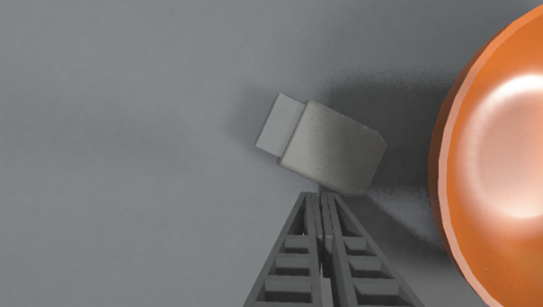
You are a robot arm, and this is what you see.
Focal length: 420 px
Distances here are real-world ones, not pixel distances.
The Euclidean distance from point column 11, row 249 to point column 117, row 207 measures 4 cm.
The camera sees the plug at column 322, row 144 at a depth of 16 cm.
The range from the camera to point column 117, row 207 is 16 cm.
